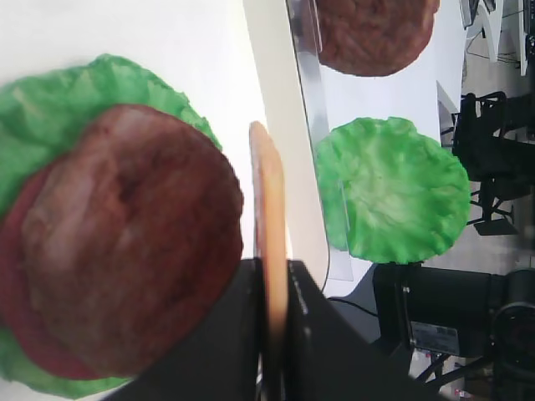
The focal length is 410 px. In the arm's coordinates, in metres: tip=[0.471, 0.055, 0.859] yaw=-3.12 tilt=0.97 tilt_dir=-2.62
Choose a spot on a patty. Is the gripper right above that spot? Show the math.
Patty: at (124, 241)
Going straight down, the gripper lands at: (181, 264)
Offset right in the image ≈ -0.024 m
Offset up in the image ≈ 0.011 m
Image right, in the arm's axes = (cos(yaw), sin(yaw)) = (cos(-3.12), sin(-3.12)) = (-1.000, -0.022)
Image up, in the arm's axes = (-sin(yaw), cos(yaw)) = (0.022, -1.000)
Move = offset right × image right + offset up × image up = -0.024 × (-1.000, -0.022) + 0.011 × (0.022, -1.000) = (0.024, -0.010) m
Target = tip + move = (0.471, 0.055) + (0.024, -0.010) = (0.495, 0.045) m
Distance to move = √(0.024² + (-0.010)²) = 0.026 m
Lined up (within 0.02 m)? 0.026 ≥ 0.02, so no
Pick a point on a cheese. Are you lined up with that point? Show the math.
Cheese: at (269, 192)
Going straight down, the gripper lands at: (181, 264)
Offset right in the image ≈ -0.022 m (measured parallel to the ground, though from here the point appears right of the landing spot)
Offset up in the image ≈ 0.025 m
Image right, in the arm's axes = (cos(yaw), sin(yaw)) = (cos(-3.12), sin(-3.12)) = (-1.000, -0.022)
Image up, in the arm's axes = (-sin(yaw), cos(yaw)) = (0.022, -1.000)
Move = offset right × image right + offset up × image up = -0.022 × (-1.000, -0.022) + 0.025 × (0.022, -1.000) = (0.023, -0.025) m
Target = tip + move = (0.471, 0.055) + (0.023, -0.025) = (0.494, 0.030) m
Distance to move = √(0.023² + (-0.025)²) = 0.034 m
Lined up (within 0.02 m)? 0.034 ≥ 0.02, so no
